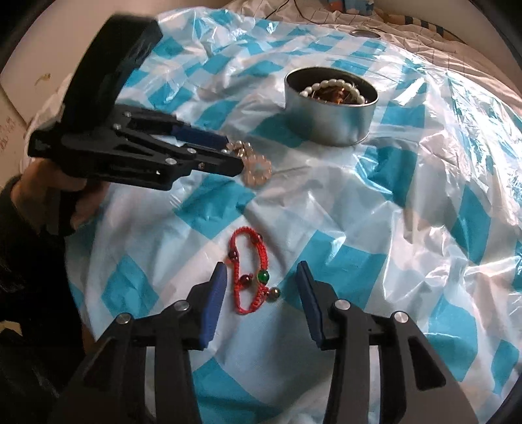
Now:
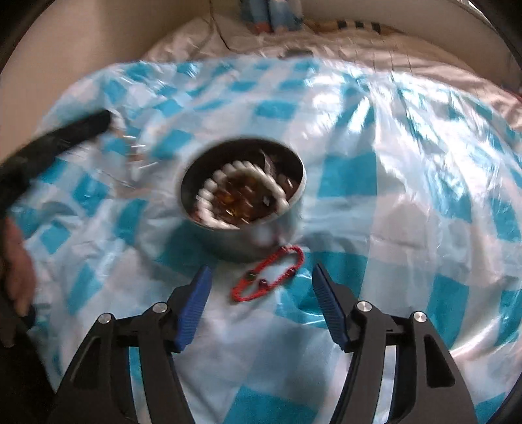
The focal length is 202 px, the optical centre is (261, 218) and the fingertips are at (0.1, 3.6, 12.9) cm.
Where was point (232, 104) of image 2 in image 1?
[313, 55]
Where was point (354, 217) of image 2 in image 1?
[407, 134]
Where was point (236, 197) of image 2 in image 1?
[331, 95]
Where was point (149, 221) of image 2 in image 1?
[243, 111]
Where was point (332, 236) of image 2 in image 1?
[393, 138]
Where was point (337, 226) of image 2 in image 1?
[396, 135]
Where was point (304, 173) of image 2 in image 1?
[377, 97]
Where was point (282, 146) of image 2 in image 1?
[362, 80]
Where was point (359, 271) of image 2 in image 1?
[411, 162]
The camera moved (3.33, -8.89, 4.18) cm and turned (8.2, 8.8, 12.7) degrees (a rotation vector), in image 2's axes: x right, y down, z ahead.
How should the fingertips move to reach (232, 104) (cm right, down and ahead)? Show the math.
In image 1: (313, 55)
Lens distortion: too large to triangulate
Depth by eye ≈ 27.6 cm
Right of the camera ≈ -4.6 cm
Down from the camera ≈ -17.9 cm
From the fingertips = (right, down, depth) − fingertips = (-4.6, -17.9, 27.6) − (0.1, 3.6, 12.9) = (-4.7, -21.5, 14.7) cm
If I closed now, would that point be between the fingertips? no
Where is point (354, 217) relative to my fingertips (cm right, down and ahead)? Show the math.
In image 1: (407, 134)
Lens distortion: too large to triangulate
Depth by eye ≈ 14.1 cm
Right of the camera ≈ 7.0 cm
Down from the camera ≈ -0.1 cm
From the fingertips = (right, down, depth) − fingertips = (7.0, -0.1, 14.1) − (0.1, 3.6, 12.9) = (6.9, -3.7, 1.2) cm
If I closed now, would that point be between the fingertips? no
